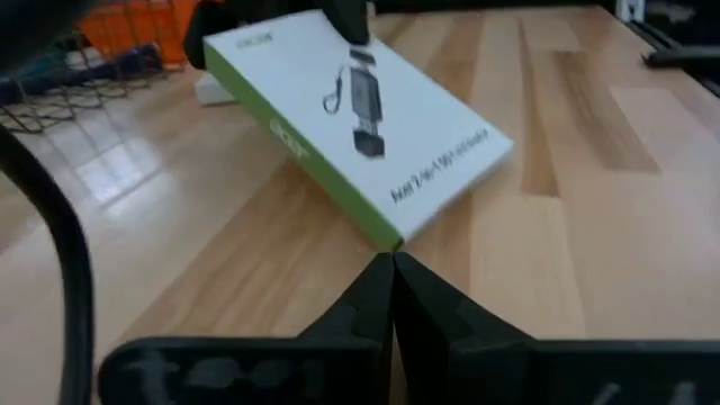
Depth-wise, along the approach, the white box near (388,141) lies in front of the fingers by 5.2 cm.
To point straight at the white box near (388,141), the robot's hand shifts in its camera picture up.
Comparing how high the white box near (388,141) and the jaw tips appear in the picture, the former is higher.
